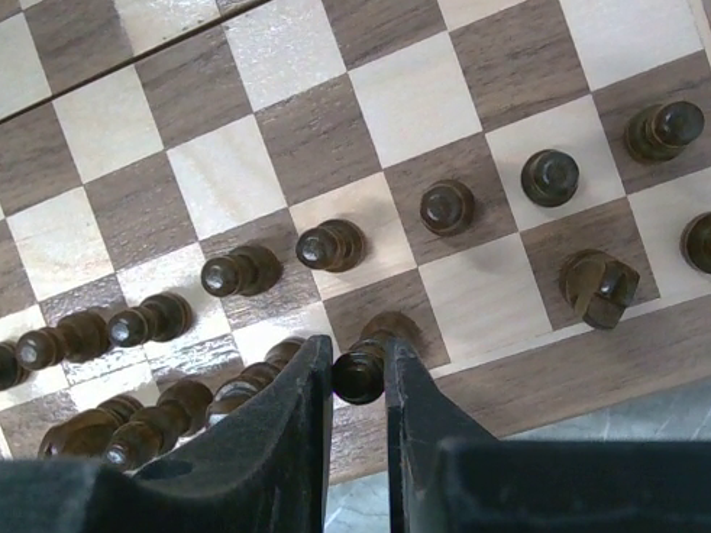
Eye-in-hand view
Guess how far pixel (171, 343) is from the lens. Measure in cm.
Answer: 20.2
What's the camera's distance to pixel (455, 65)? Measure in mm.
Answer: 176
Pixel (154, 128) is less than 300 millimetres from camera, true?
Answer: yes
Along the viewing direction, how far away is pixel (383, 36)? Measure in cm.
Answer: 18.0
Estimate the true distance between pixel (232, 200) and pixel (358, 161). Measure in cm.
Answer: 4.1
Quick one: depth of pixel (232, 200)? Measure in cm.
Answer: 19.3
